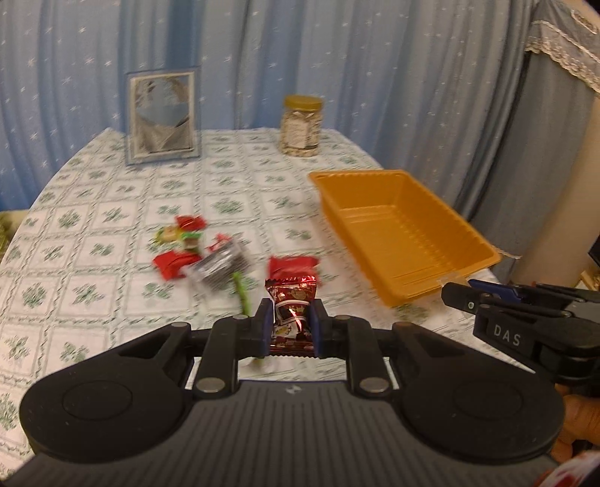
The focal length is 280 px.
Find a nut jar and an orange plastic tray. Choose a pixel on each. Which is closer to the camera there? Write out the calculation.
Nut jar: pixel (303, 112), depth ≈ 60.4 cm
Orange plastic tray: pixel (409, 242), depth ≈ 44.1 cm
Depths: 44.1 < 60.4
Closer to the camera: orange plastic tray
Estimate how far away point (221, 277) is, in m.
0.318
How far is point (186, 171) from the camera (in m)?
0.543
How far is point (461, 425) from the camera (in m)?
0.040
